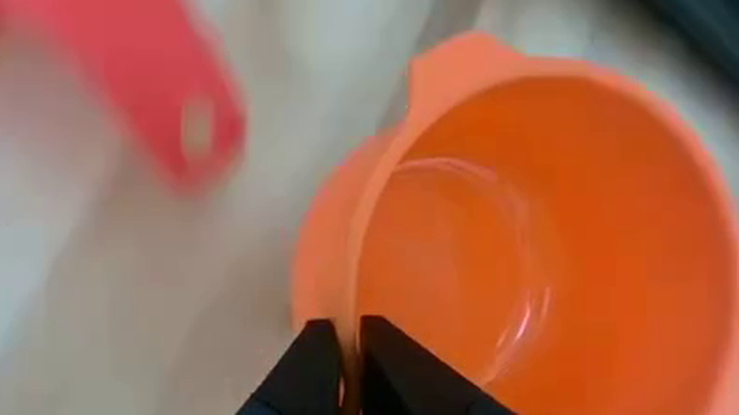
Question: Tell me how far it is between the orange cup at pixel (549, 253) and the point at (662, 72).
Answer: roughly 7.3 inches

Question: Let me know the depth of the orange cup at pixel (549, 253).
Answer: roughly 6.3 inches

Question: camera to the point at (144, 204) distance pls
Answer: roughly 6.5 inches

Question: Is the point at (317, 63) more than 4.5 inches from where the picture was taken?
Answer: yes

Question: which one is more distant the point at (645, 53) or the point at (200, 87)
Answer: the point at (645, 53)

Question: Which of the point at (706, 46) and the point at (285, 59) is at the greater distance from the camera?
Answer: the point at (706, 46)

